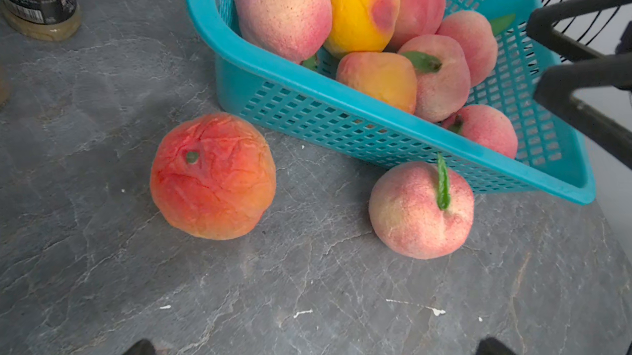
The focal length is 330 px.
Operator: is the gripper right of the green stem at (444, 188)? Reply YES or NO.
Robot: NO
Operator: Right or left? Which way must the red-orange peach at (212, 176) be moved for it to appear horizontally centred in the photo?
Robot: Right
